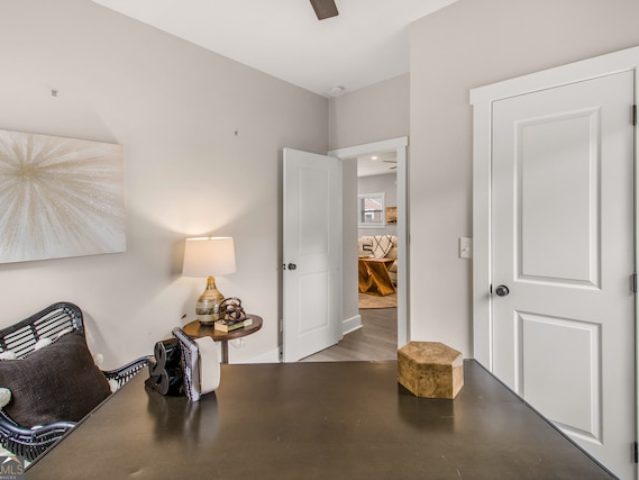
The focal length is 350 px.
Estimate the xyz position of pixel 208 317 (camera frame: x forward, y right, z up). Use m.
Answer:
(2.46, -0.79, -0.55)

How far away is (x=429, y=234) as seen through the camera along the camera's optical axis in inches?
92.5

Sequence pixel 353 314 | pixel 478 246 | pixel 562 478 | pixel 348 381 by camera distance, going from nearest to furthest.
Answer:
pixel 562 478 < pixel 348 381 < pixel 478 246 < pixel 353 314

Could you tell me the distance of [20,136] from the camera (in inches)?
70.8

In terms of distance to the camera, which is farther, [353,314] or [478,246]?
[353,314]

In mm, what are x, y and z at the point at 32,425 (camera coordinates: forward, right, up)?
(1289, -1083, -698)

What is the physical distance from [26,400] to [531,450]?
1.67 m

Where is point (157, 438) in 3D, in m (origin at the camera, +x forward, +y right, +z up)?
(0.74, -0.35, -0.43)

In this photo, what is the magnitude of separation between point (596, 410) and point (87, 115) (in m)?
3.22

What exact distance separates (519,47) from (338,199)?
7.12 feet

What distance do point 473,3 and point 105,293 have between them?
2883mm

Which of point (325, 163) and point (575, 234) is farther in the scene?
point (325, 163)

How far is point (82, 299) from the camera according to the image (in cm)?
207

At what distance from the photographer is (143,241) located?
7.80 ft

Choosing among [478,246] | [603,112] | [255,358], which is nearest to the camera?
[603,112]

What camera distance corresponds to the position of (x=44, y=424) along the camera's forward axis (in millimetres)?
1292

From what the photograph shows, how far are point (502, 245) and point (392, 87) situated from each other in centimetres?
201

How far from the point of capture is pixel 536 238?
1.90 m

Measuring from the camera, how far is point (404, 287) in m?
3.17

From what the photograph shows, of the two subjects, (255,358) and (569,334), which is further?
(255,358)

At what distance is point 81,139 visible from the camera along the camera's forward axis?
80.1 inches

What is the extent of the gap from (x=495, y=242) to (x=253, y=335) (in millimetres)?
2129

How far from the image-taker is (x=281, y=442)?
2.39ft
